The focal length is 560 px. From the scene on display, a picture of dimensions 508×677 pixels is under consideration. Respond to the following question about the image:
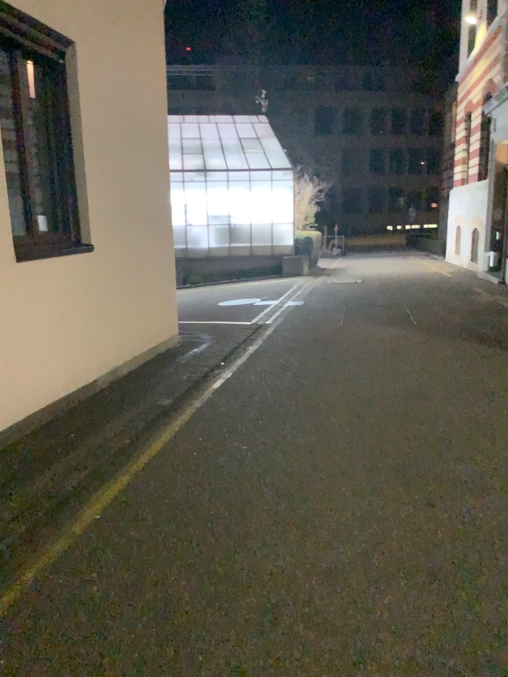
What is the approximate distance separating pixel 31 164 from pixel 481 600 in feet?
14.3

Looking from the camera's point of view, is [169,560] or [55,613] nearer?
[55,613]

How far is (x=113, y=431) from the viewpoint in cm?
425

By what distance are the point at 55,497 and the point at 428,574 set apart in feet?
6.82

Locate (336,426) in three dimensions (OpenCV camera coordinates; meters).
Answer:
(0.63, 0.72, 4.25)

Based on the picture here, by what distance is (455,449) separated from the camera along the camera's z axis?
3691 mm

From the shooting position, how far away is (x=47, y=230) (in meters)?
4.75

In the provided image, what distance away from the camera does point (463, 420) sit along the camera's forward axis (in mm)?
4219

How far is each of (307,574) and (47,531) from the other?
4.51 feet

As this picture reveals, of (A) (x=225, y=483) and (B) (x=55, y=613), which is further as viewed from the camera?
(A) (x=225, y=483)

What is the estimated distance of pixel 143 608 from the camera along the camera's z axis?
2.28m

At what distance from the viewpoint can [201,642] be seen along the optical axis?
2.07 meters

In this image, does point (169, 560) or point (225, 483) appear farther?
point (225, 483)

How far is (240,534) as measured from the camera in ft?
9.18

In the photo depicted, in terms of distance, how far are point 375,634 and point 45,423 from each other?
307 centimetres

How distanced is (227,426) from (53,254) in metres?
1.98

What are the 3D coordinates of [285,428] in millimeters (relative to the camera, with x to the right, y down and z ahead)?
(248, 734, 4234)

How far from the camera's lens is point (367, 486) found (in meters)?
3.23

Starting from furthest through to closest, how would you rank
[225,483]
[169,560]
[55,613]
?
[225,483] → [169,560] → [55,613]

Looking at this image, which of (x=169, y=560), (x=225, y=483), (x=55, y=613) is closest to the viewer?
(x=55, y=613)

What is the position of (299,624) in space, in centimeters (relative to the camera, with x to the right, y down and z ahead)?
(18, 112, 214)

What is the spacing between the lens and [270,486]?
3.30 m

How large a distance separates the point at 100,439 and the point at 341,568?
2223 millimetres
